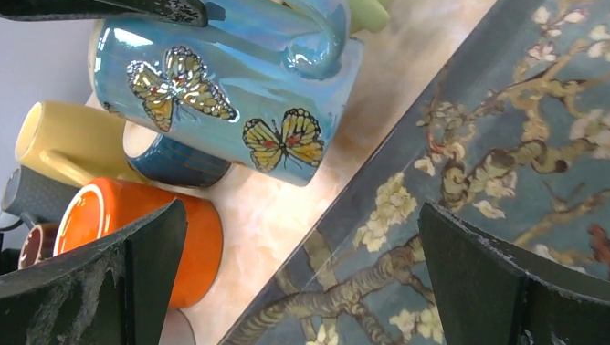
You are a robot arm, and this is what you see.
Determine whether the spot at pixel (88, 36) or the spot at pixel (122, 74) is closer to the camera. spot at pixel (122, 74)
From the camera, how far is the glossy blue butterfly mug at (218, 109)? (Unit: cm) 17.0
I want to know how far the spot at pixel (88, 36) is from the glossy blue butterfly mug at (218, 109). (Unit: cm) 52.8
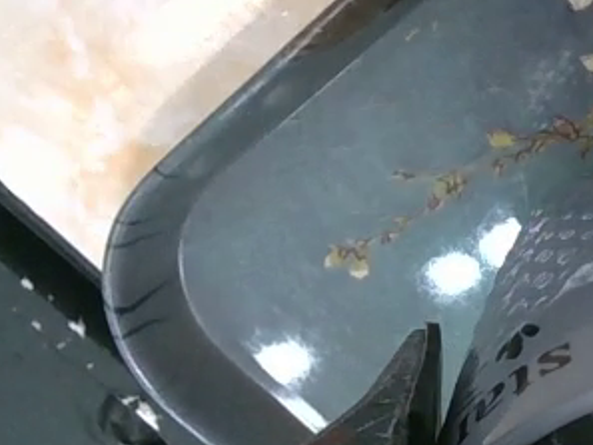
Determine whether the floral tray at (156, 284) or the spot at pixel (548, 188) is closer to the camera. spot at pixel (548, 188)
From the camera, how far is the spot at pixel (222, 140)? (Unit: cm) 18.5
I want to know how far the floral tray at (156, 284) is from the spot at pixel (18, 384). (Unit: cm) 5.6
